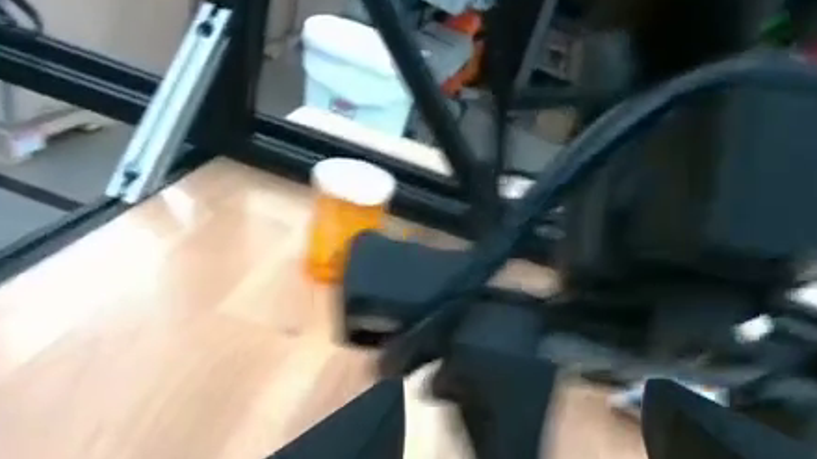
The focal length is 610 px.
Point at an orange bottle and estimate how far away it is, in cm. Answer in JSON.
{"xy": [348, 212], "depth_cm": 34.7}
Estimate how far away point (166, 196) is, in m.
0.40
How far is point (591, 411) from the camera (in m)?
0.34
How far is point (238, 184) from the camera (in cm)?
44.3
